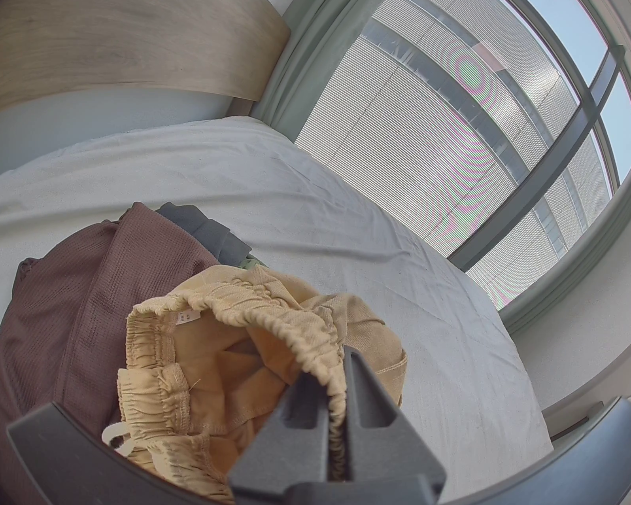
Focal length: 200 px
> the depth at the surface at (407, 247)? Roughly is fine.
Measured from the camera, the surface at (407, 247) is 81cm away.
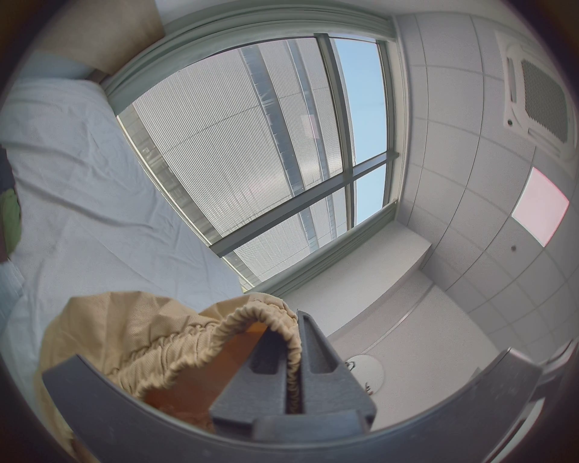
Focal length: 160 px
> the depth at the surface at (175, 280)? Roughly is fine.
Measured from the camera, the surface at (175, 280) is 61cm away.
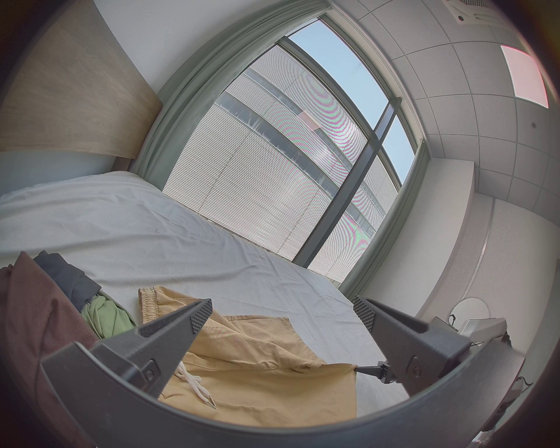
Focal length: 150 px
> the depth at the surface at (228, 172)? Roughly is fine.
Measured from the camera, the surface at (228, 172) is 106cm away.
